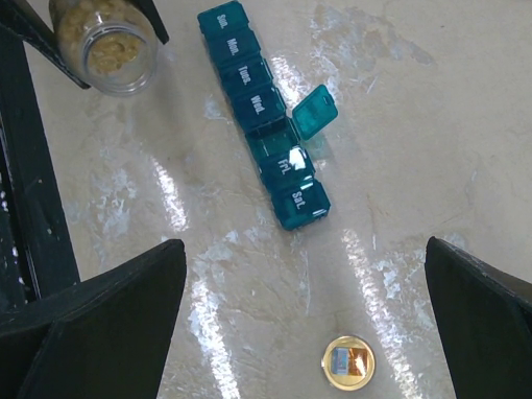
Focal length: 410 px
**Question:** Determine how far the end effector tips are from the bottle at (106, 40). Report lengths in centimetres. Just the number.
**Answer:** 15.9

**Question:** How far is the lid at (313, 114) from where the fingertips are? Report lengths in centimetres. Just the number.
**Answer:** 18.0

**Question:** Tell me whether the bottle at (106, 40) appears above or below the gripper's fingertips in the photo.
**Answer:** above

